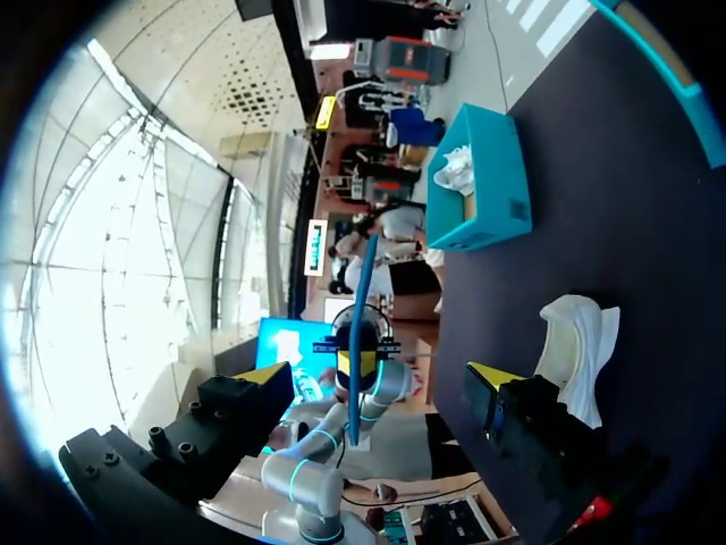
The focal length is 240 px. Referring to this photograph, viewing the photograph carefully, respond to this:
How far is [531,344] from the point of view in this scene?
1.305 ft

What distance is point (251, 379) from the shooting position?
8.1 cm

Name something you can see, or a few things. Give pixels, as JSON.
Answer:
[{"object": "insole", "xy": [356, 380]}]

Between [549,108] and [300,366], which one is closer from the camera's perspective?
[549,108]

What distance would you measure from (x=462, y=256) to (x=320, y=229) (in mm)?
6646

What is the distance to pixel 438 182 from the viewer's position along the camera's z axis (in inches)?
27.79

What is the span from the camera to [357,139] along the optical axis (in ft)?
20.286

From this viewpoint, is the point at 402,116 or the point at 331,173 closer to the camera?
the point at 402,116

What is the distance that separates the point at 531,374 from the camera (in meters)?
0.381

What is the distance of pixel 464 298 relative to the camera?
767 millimetres

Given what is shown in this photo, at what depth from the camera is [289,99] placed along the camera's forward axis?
14.244ft

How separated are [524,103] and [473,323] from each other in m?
0.632

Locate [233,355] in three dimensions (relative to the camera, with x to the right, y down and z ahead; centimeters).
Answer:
(-364.3, 191.6, 495.7)

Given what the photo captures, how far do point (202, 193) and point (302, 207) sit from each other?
319.1 centimetres

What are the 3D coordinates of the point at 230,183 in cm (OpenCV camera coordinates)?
(-381.0, -246.5, 494.0)

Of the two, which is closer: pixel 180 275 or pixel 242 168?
pixel 180 275

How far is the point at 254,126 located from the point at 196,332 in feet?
17.129

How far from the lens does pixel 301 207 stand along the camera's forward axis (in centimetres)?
678.1
